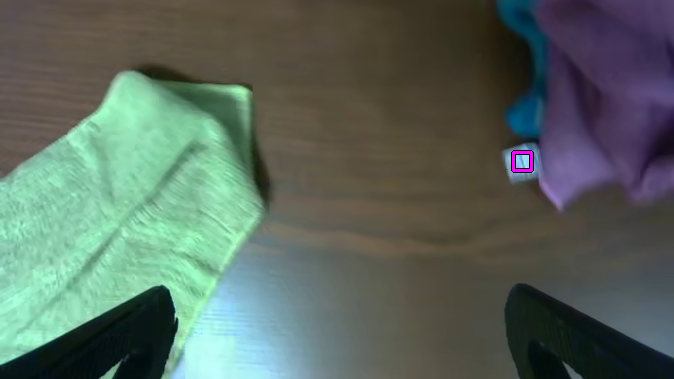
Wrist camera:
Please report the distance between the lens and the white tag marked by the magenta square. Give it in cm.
Roughly 26.0 cm from the viewpoint.
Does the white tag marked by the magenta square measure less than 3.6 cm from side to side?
yes
